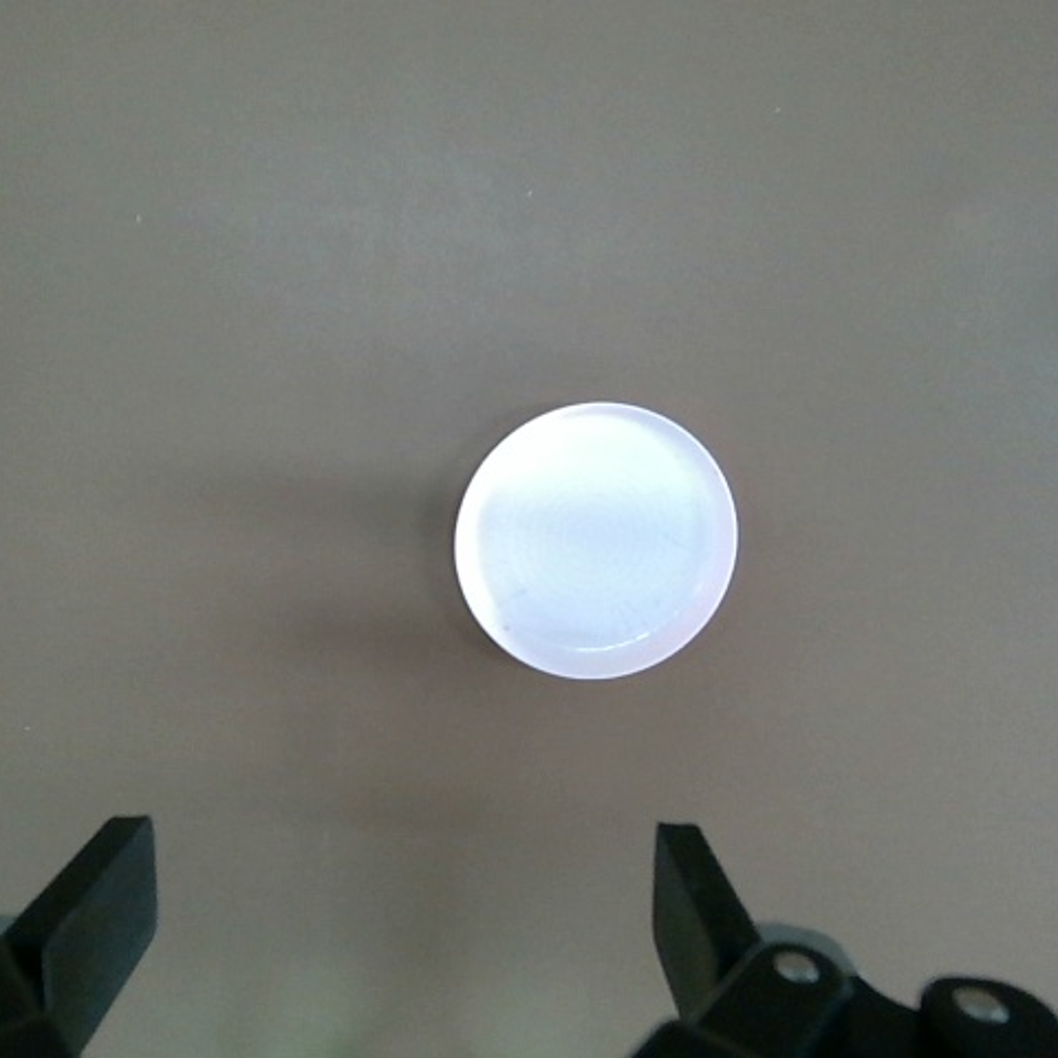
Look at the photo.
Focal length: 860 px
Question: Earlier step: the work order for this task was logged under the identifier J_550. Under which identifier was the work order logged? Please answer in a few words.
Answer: J_550

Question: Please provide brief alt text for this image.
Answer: Round white object viewed between gripper fingers

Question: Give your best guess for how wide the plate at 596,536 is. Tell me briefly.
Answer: Around 7.3 in across.

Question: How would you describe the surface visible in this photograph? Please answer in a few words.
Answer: A plain, smooth grey-brown surface

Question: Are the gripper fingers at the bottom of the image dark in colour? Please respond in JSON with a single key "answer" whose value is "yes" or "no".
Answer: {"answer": "yes"}

